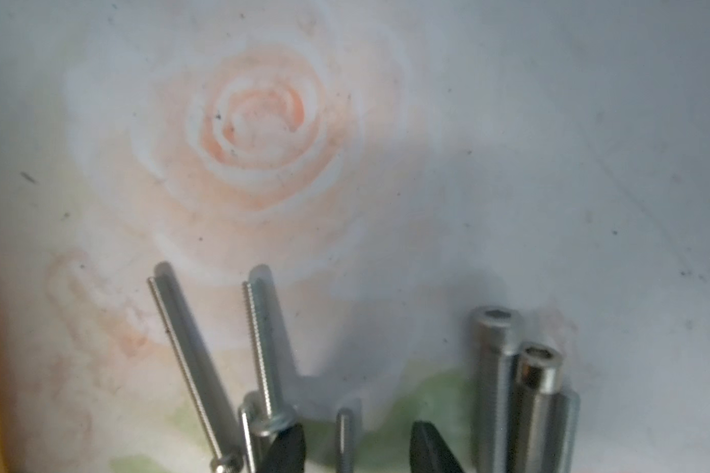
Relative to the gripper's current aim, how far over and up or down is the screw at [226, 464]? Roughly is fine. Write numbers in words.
Thirty-five millimetres to the left and eight millimetres down.
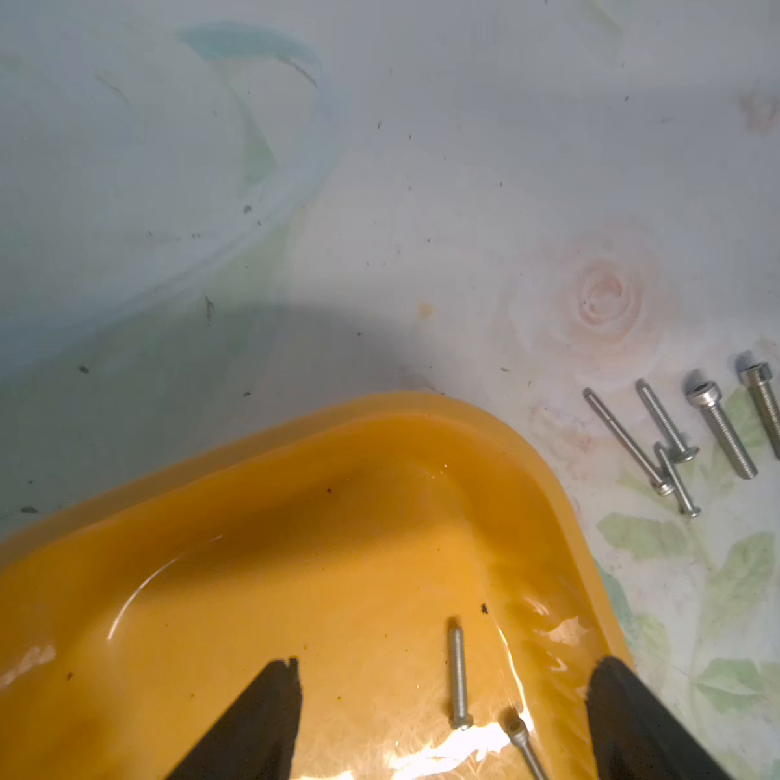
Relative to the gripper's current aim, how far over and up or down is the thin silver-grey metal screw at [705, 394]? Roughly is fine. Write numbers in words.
One hundred twenty-eight millimetres to the right and two millimetres up.
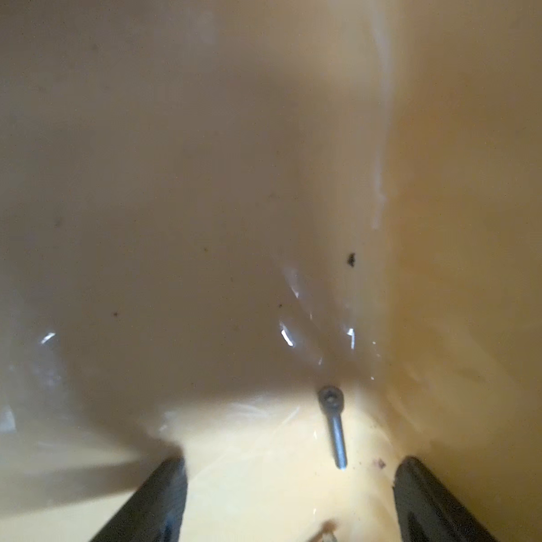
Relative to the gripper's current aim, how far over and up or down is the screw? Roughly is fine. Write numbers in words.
Fourteen millimetres to the right and ten millimetres up.
